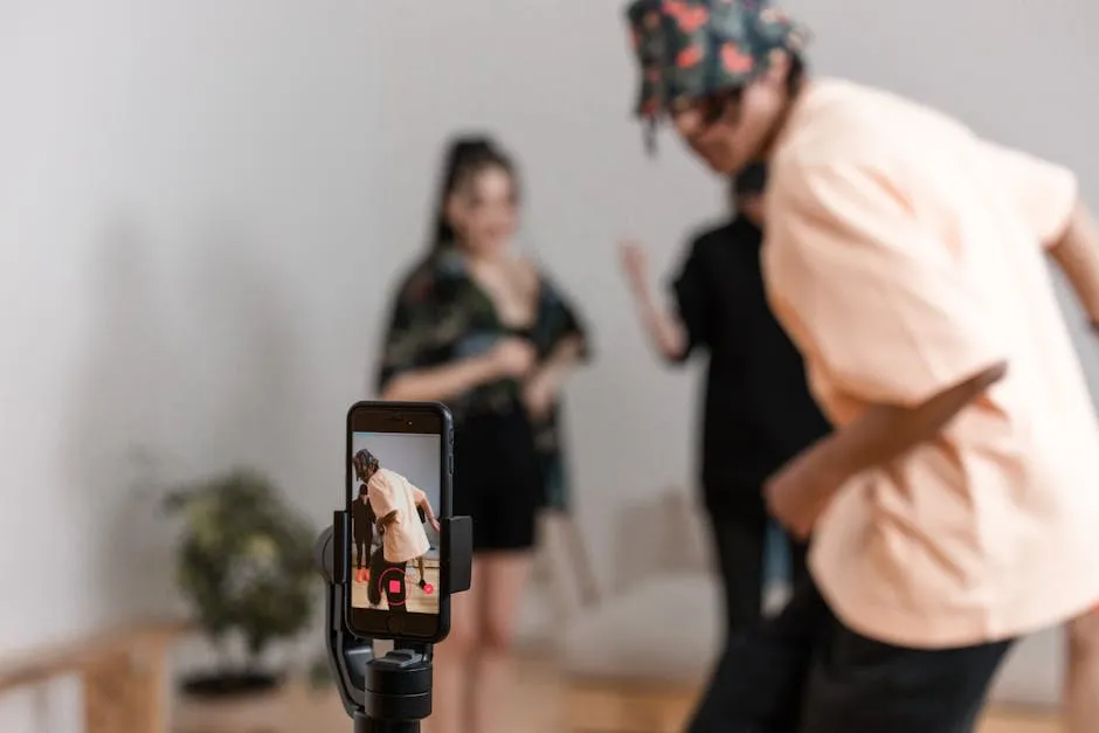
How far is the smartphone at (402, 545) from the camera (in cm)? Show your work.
Edges: (410, 401), (410, 642)
Physical span parallel to the image plane: about 12.6 cm
Apparent span = 642 - 401 = 241 px
Focal length: about 1310 px
Depth = focal length * physical span / apparent span = 1310 * 12.6 / 241 = 68.5 cm
